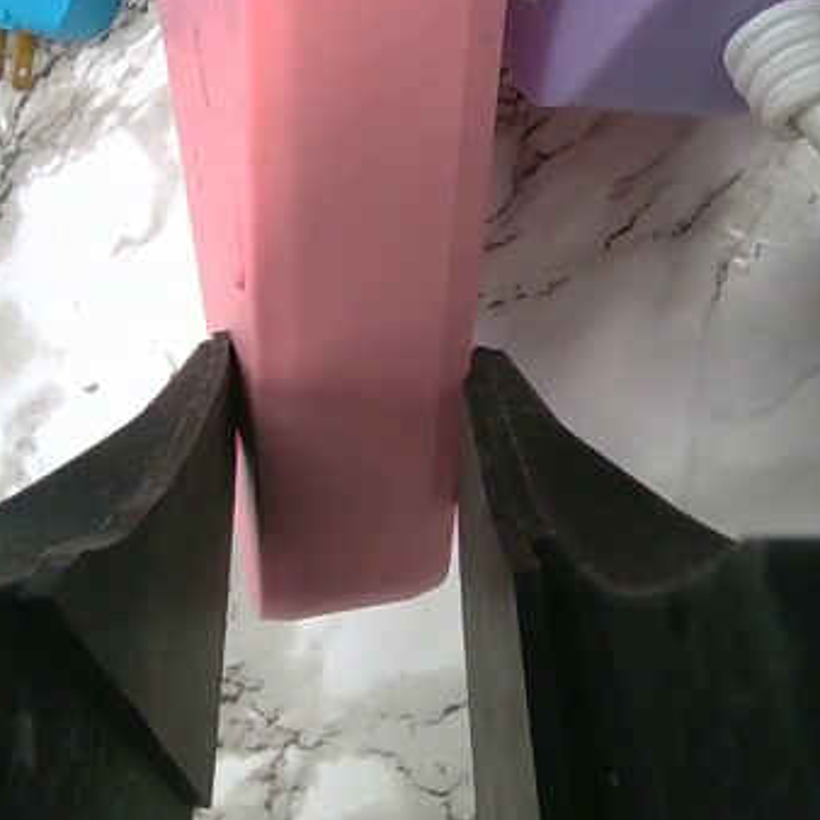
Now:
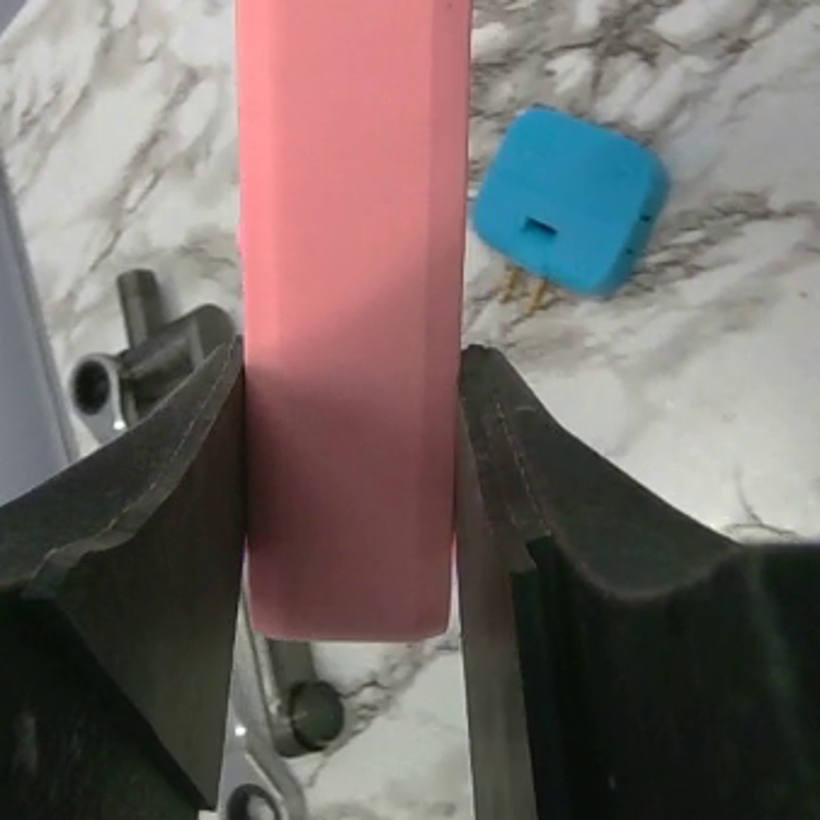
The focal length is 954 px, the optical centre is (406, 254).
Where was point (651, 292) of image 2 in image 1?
[146, 12]
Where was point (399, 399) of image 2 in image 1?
moved
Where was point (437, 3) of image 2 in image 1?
moved
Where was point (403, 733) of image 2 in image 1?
hidden
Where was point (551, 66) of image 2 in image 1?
out of view
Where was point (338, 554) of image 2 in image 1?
moved
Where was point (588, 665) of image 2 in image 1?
on the gripper
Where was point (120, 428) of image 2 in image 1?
out of view
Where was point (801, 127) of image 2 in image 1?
out of view
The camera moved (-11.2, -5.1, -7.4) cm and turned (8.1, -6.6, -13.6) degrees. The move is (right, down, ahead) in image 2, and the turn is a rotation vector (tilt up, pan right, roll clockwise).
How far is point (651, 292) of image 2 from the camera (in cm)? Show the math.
In image 1: (146, 12)
Lens distortion: small
With the camera's turn undone = (146, 12) rotated by (-8.1, 6.6, 13.6) degrees = (311, 115)
Parallax in x = 311 − 651 = -340 px
Pixels from centre = 311 − 406 = -95 px
Depth = (focal length × move right − pixels from centre × move ahead) ÷ parallax = (954 × (-11.2) − (-95) × (-7.4)) ÷ (-340) = (-10684.8 − 703) ÷ (-340) = -11387.8 ÷ (-340) = 33.5 cm
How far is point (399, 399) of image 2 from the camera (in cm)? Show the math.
In image 1: it moved, so can't triangulate
Depth by eye ≈ 13.0 cm
